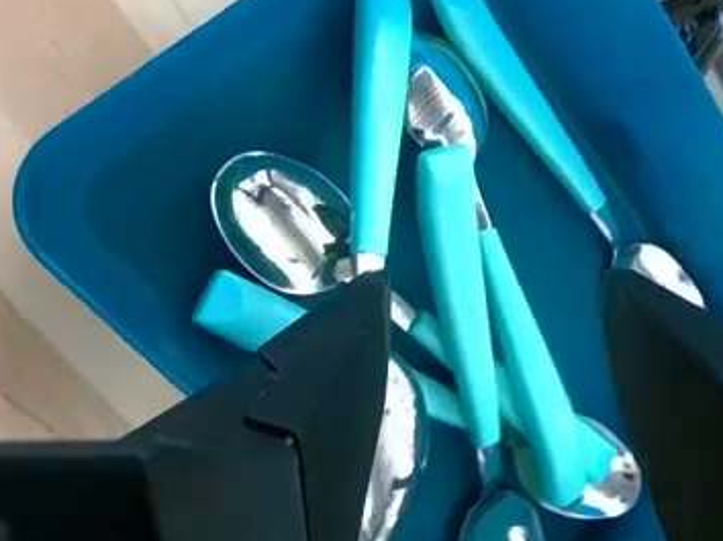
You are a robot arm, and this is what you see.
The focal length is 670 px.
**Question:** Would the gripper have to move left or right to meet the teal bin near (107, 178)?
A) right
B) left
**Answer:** B)

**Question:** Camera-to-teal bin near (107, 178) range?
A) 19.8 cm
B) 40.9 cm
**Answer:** A)

